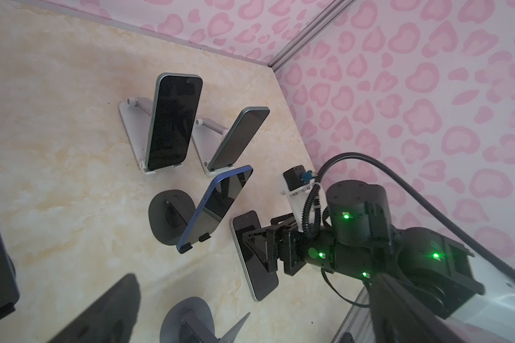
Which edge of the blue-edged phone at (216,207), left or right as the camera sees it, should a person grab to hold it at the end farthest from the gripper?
left
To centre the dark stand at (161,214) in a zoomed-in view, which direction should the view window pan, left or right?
left
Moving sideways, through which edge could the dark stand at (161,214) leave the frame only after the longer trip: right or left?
right
